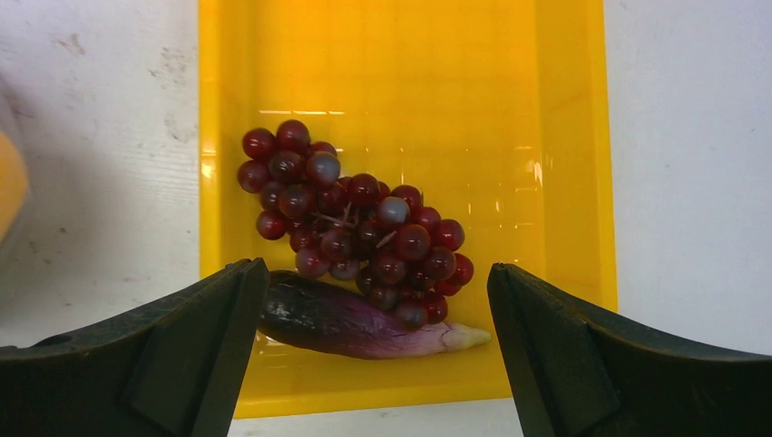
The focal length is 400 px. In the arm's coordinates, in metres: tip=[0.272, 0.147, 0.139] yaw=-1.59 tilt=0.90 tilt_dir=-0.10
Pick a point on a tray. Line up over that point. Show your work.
Tray: at (449, 88)
Where the gripper would land: (362, 252)
Offset right in the picture ~ 0.068 m
Offset up in the picture ~ 0.120 m
Picture right, in the arm's axes = (cos(yaw), sin(yaw)) = (cos(-1.59), sin(-1.59)) = (-0.019, -1.000)
Picture up, in the arm's axes = (-sin(yaw), cos(yaw)) = (1.000, -0.019)
Move = offset right * picture right + offset up * picture up = 0.068 * (-0.019, -1.000) + 0.120 * (1.000, -0.019) = (0.119, -0.070) m
Goal = tip + move = (0.272, 0.147) + (0.119, -0.070) = (0.391, 0.077) m
Length of the move = sqrt(0.119**2 + (-0.070)**2) = 0.138 m
Lined up already (within 0.02 m)? 0.138 >= 0.02, so no
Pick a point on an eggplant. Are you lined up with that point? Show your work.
Eggplant: at (319, 318)
Where the gripper would land: (362, 252)
Offset right in the picture ~ -0.025 m
Offset up in the picture ~ -0.039 m
Picture right, in the arm's axes = (cos(yaw), sin(yaw)) = (cos(-1.59), sin(-1.59)) = (-0.019, -1.000)
Picture up, in the arm's axes = (-sin(yaw), cos(yaw)) = (1.000, -0.019)
Move = offset right * picture right + offset up * picture up = -0.025 * (-0.019, -1.000) + (-0.039) * (1.000, -0.019) = (-0.039, 0.026) m
Goal = tip + move = (0.272, 0.147) + (-0.039, 0.026) = (0.233, 0.173) m
Length of the move = sqrt((-0.039)**2 + 0.026**2) = 0.047 m
Lined up (within 0.02 m)? 0.047 >= 0.02, so no
